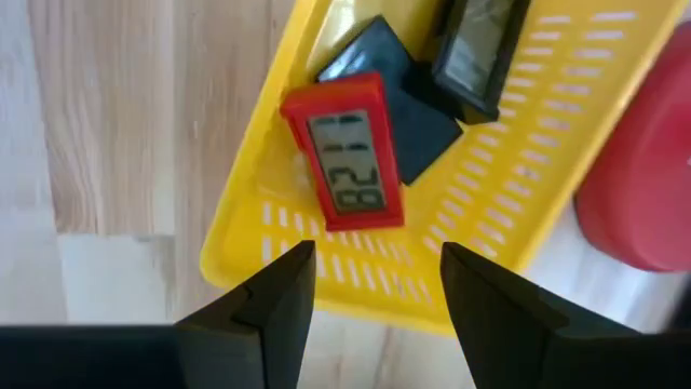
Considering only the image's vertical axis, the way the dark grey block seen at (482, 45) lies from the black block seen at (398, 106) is up.
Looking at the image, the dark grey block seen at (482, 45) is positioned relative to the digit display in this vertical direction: up.
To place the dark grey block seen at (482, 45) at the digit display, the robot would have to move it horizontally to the left in the image.
